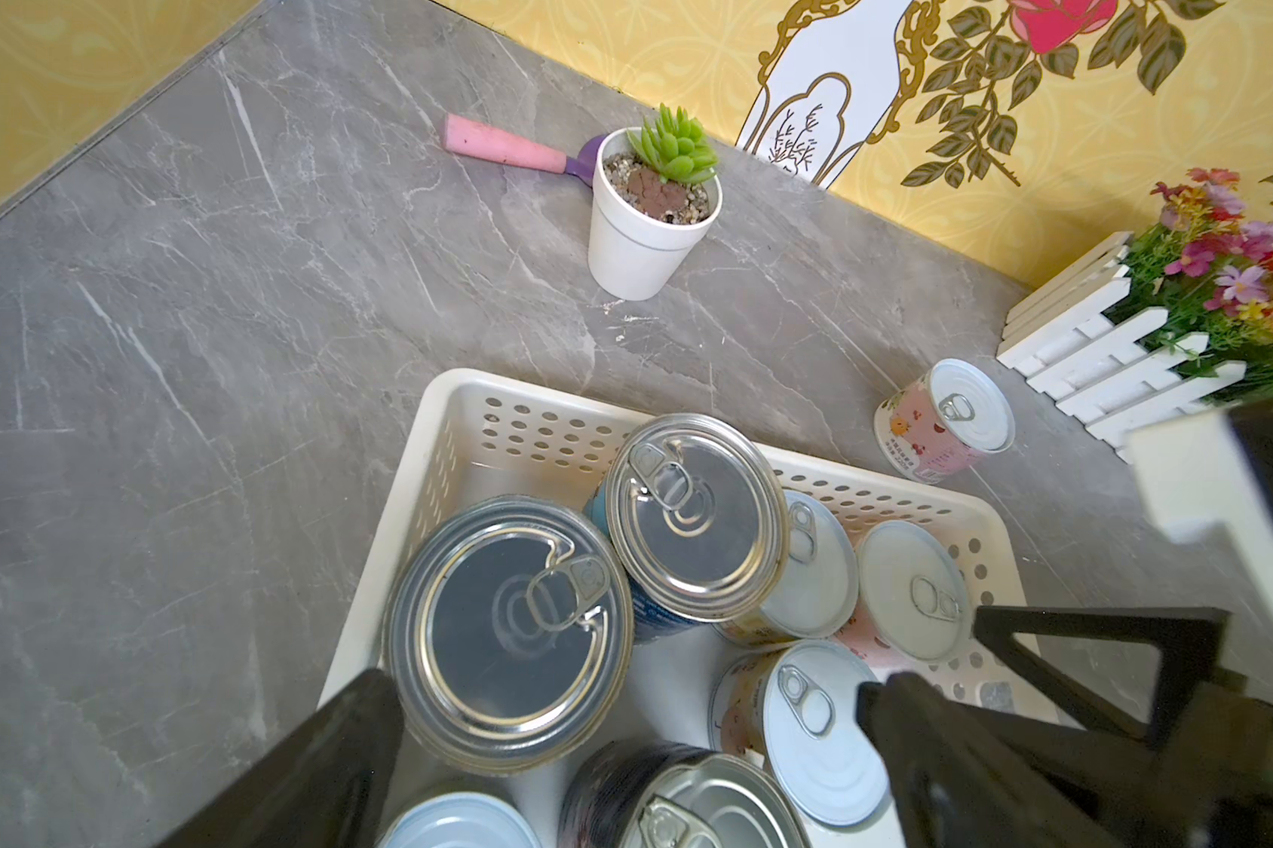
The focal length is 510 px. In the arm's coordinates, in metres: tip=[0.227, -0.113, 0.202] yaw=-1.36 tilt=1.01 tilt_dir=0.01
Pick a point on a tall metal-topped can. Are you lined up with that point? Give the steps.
Tall metal-topped can: at (507, 632)
Spot straight below the gripper: (551, 707)
Error right in the image: about -0.017 m
Error up in the image: about 0.022 m
Image right, in the arm's axes = (cos(yaw), sin(yaw)) = (cos(-1.36), sin(-1.36)) = (0.209, -0.978)
Image up, in the arm's axes = (-sin(yaw), cos(yaw)) = (0.978, 0.209)
Move = error right * image right + error up * image up = -0.017 * (0.209, -0.978) + 0.022 * (0.978, 0.209) = (0.018, 0.021) m
New position = tip + move = (0.227, -0.113) + (0.018, 0.021) = (0.245, -0.092) m
Distance to move = sqrt(0.018^2 + 0.021^2) = 0.028 m
Lined up (within 0.02 m)? 0.028 >= 0.02, so no
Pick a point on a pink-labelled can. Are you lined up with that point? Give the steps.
Pink-labelled can: at (944, 421)
Spot straight below the gripper: (551, 707)
Error right in the image: about 0.283 m
Error up in the image: about 0.171 m
Image right, in the arm's axes = (cos(yaw), sin(yaw)) = (cos(-1.36), sin(-1.36)) = (0.209, -0.978)
Image up, in the arm's axes = (-sin(yaw), cos(yaw)) = (0.978, 0.209)
Move = error right * image right + error up * image up = 0.283 * (0.209, -0.978) + 0.171 * (0.978, 0.209) = (0.226, -0.241) m
New position = tip + move = (0.227, -0.113) + (0.226, -0.241) = (0.453, -0.354) m
Distance to move = sqrt(0.226^2 + (-0.241)^2) = 0.330 m
Lined up (within 0.02 m)? 0.330 >= 0.02, so no
